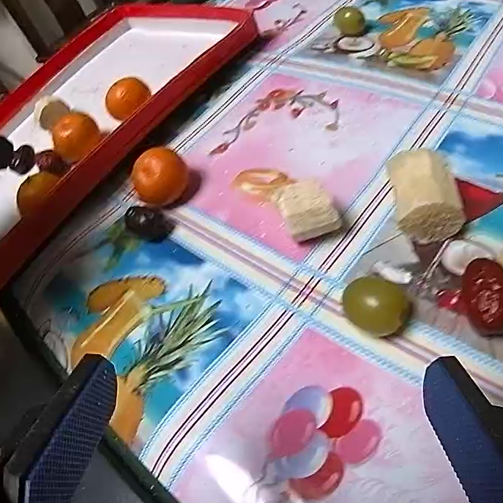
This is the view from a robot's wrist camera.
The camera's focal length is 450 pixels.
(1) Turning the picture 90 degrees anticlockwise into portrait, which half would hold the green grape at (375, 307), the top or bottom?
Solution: Top
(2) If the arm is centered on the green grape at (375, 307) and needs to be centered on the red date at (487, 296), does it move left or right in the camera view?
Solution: Right
